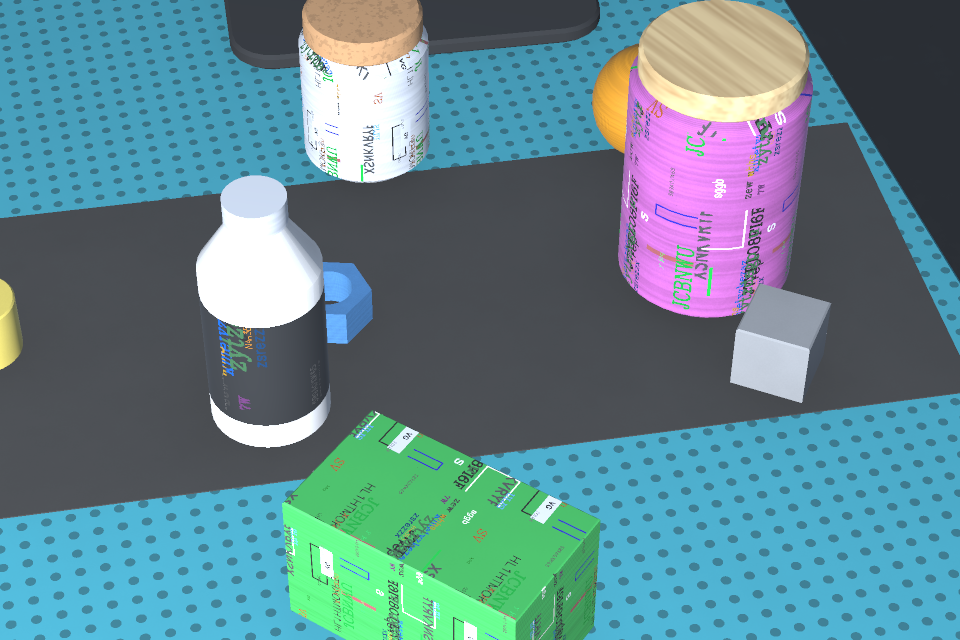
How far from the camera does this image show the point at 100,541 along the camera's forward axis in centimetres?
104.6

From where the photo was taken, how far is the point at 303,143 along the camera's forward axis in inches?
49.57

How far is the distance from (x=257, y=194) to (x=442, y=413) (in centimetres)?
15.7

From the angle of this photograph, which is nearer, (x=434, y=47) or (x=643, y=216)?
(x=643, y=216)

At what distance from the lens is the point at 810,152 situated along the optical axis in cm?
125.4

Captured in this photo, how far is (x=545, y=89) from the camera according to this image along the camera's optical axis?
129.6 cm

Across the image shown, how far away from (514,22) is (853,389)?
337 millimetres

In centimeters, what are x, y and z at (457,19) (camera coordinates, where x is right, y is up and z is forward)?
(-1.3, 17.7, 132.8)

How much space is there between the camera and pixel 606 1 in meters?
1.359

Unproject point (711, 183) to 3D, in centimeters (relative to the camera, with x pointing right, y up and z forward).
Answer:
(11.2, 6.6, 108.8)

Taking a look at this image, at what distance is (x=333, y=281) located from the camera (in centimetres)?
115.5

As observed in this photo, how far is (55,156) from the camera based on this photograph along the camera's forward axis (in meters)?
1.250

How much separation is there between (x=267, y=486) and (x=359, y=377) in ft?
0.274

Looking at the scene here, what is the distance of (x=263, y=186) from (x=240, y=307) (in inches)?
2.20

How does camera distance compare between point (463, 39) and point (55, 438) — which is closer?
point (55, 438)

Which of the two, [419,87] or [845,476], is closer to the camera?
[845,476]

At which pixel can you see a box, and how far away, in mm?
[434, 546], 949 mm

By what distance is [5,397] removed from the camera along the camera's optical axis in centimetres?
111.3
